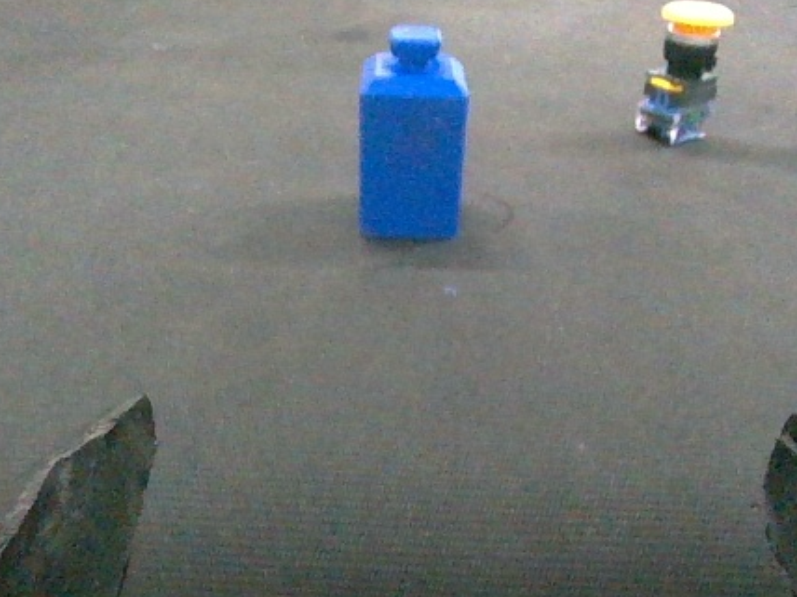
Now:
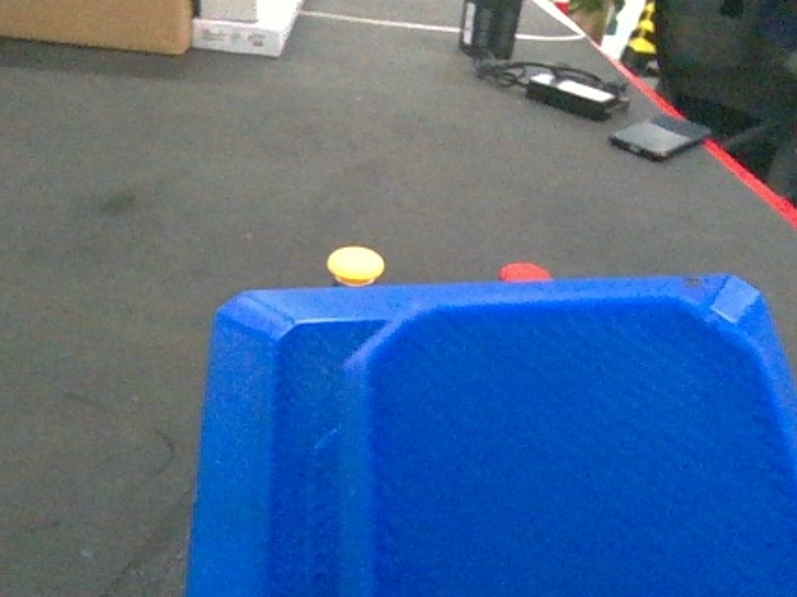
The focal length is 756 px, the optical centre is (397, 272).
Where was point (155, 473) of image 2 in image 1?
[501, 226]
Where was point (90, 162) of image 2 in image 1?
[310, 12]
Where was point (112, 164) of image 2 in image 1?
[334, 13]
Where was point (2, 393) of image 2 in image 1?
[294, 161]
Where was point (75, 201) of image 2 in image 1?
[308, 35]
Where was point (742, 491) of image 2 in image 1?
out of view
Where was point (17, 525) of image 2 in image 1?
[358, 263]
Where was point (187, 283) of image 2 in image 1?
hidden
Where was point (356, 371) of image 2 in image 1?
moved
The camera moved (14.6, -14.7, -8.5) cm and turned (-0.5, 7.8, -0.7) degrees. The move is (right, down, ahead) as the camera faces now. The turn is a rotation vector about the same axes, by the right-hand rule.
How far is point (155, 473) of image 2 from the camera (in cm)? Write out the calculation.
Same point in image 1: (501, 226)
Lens distortion: small
Without the rotation = (501, 226) rotated by (0.5, -7.8, 0.7) degrees = (398, 220)
Shift in y = 220 − 473 = -253 px
Pixels from centre = 220 − 272 = -52 px
Depth = (focal length × move down − pixels from centre × move ahead) / shift = (756 × (-14.7) − (-52) × (-8.5)) / (-253) = (-11113.2 − 442) / (-253) = -11555.2 / (-253) = 45.7 cm
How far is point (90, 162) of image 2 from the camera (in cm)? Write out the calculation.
Same point in image 1: (310, 12)
Lens distortion: small
Without the rotation = (310, 12) rotated by (0.5, -7.8, 0.7) degrees = (206, -4)
Shift in y = -4 − 162 = -166 px
Pixels from centre = -4 − 272 = -276 px
Depth = (focal length × move down − pixels from centre × move ahead) / shift = (756 × (-14.7) − (-276) × (-8.5)) / (-166) = (-11113.2 − 2346) / (-166) = -13459.2 / (-166) = 81.1 cm
